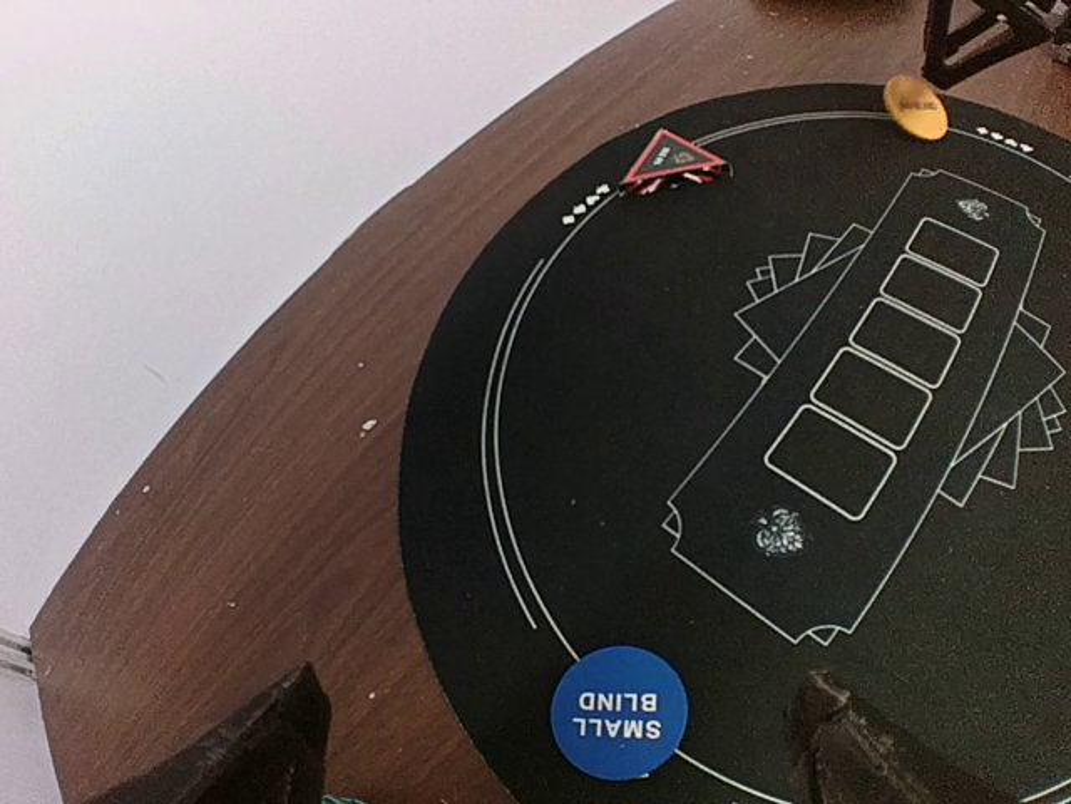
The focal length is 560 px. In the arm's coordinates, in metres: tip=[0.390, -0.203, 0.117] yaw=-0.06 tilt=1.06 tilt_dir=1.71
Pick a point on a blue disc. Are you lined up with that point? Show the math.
Blue disc: at (620, 711)
Where the gripper would land if lowered straight down: (653, 731)
Error right in the image: about -0.012 m
Error up in the image: about 0.008 m
Image right, in the arm's axes = (cos(yaw), sin(yaw)) = (cos(-0.06), sin(-0.06)) = (0.998, -0.060)
Image up, in the arm's axes = (-sin(yaw), cos(yaw)) = (0.060, 0.998)
Move = error right * image right + error up * image up = -0.012 * (0.998, -0.060) + 0.008 * (0.060, 0.998) = (-0.011, 0.009) m
New position = tip + move = (0.390, -0.203) + (-0.011, 0.009) = (0.379, -0.194) m
Distance to move = sqrt((-0.011)^2 + 0.009^2) = 0.014 m
Lined up (within 0.02 m)? 0.014 < 0.02, so yes
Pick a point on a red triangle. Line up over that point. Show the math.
Red triangle: at (663, 158)
Where the gripper would land if lowered straight down: (653, 731)
Error right in the image: about 0.040 m
Error up in the image: about 0.303 m
Image right, in the arm's axes = (cos(yaw), sin(yaw)) = (cos(-0.06), sin(-0.06)) = (0.998, -0.060)
Image up, in the arm's axes = (-sin(yaw), cos(yaw)) = (0.060, 0.998)
Move = error right * image right + error up * image up = 0.040 * (0.998, -0.060) + 0.303 * (0.060, 0.998) = (0.058, 0.300) m
New position = tip + move = (0.390, -0.203) + (0.058, 0.300) = (0.448, 0.097) m
Distance to move = sqrt(0.058^2 + 0.300^2) = 0.306 m
Lined up already (within 0.02 m)? 0.306 >= 0.02, so no
